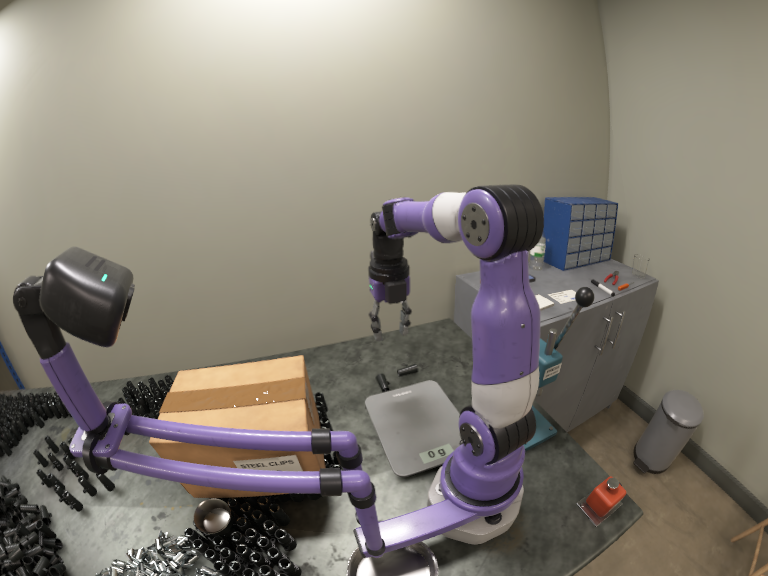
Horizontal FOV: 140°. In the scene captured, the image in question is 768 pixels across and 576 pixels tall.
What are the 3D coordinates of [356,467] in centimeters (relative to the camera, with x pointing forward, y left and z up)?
(25.3, 2.5, -16.3)

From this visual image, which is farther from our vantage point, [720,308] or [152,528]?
[720,308]

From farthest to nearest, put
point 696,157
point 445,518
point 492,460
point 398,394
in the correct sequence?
point 696,157 → point 398,394 → point 445,518 → point 492,460

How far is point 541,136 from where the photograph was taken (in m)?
1.141

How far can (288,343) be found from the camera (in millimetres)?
1147

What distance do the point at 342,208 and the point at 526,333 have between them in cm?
86.8

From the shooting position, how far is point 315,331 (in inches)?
45.79

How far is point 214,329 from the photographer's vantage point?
40.65 inches

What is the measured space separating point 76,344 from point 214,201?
0.892 metres

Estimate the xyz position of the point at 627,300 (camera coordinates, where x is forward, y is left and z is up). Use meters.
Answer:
(1.003, -0.981, -0.050)

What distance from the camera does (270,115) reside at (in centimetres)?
83.4

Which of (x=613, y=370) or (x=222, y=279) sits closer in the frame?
(x=222, y=279)

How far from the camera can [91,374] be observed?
2.967ft

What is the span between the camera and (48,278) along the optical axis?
4.58 inches

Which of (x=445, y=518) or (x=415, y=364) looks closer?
(x=445, y=518)

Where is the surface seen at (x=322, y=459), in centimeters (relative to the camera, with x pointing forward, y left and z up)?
(45.0, 9.9, -27.7)

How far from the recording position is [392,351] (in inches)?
32.84

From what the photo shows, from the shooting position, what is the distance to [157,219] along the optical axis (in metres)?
0.831

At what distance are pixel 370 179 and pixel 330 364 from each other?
61.1 centimetres

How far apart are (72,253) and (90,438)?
0.152m

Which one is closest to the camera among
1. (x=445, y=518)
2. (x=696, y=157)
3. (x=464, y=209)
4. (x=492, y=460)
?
(x=464, y=209)

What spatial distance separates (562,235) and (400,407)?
104.2 centimetres

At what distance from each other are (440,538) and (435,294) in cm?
97.7
